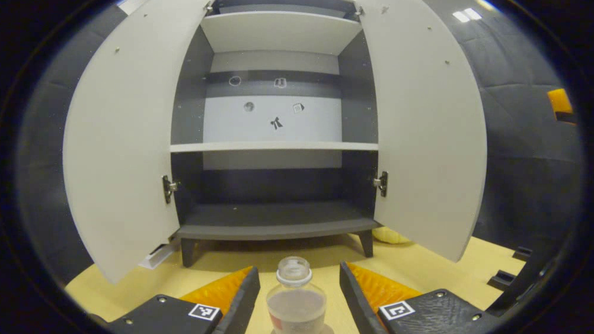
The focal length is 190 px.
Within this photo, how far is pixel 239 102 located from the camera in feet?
2.090

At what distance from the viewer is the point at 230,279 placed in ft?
0.380

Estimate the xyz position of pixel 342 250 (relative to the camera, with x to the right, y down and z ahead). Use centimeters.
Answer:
(13.7, 28.4, 50.5)

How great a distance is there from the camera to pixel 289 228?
16.82 inches

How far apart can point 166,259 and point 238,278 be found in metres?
0.471

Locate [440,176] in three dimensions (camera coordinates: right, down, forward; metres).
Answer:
(0.241, 0.016, 0.253)

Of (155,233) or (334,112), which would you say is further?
(334,112)

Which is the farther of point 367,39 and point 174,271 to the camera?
point 367,39

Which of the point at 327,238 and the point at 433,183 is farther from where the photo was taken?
the point at 327,238

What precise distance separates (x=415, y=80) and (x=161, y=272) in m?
0.779

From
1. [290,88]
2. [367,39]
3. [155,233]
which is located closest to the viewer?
[155,233]

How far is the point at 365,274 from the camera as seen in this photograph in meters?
0.117

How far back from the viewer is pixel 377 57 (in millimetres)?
394

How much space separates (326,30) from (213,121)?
0.549 m

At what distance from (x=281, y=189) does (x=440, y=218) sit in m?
0.511

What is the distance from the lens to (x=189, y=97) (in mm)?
459

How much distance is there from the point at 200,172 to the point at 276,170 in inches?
10.22

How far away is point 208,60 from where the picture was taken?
0.548m

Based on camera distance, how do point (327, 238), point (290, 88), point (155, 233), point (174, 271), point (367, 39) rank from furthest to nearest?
point (290, 88) → point (327, 238) → point (367, 39) → point (174, 271) → point (155, 233)

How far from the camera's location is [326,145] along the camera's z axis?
0.401m

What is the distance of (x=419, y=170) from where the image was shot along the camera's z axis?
30.5 cm

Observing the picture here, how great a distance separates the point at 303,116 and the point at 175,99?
450mm

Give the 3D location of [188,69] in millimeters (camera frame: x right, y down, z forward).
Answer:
(-303, -316, 405)
